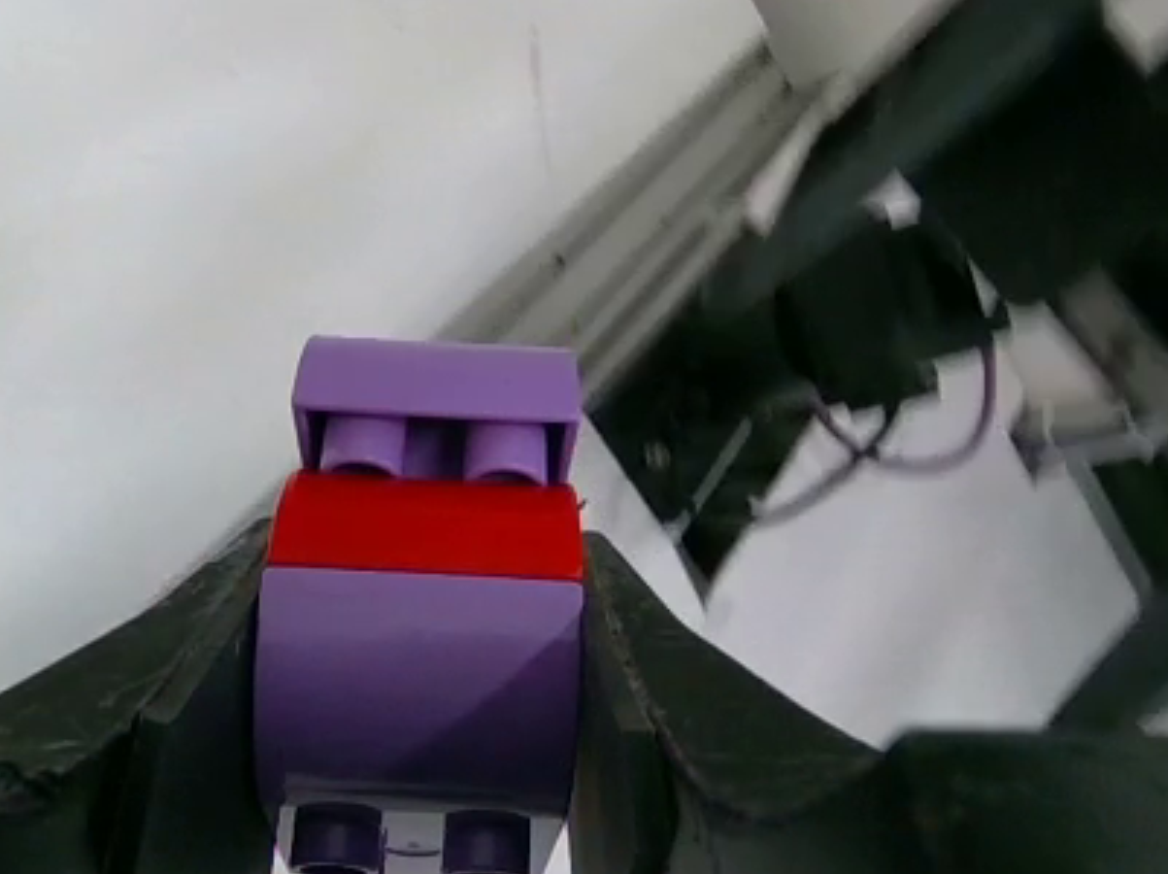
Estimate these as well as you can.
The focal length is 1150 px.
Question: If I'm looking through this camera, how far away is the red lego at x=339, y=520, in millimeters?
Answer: about 118 millimeters

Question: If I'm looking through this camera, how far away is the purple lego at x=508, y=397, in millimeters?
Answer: about 128 millimeters

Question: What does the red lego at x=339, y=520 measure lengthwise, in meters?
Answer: about 0.031 meters

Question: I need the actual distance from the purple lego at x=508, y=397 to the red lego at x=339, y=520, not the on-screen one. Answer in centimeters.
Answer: about 2.4 centimeters

